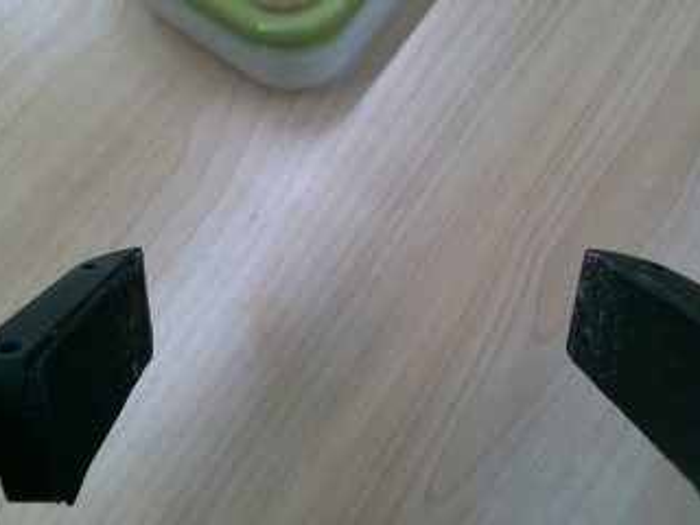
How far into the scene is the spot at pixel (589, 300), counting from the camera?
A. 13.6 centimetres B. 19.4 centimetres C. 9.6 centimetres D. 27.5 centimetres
C

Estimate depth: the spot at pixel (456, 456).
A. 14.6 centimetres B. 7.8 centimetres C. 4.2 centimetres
A

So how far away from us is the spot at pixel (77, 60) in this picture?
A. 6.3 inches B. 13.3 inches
A

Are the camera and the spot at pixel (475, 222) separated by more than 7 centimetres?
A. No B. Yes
B

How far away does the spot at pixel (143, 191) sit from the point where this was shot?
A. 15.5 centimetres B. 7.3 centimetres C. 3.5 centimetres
A

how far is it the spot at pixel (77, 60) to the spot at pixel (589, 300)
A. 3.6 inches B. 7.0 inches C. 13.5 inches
B

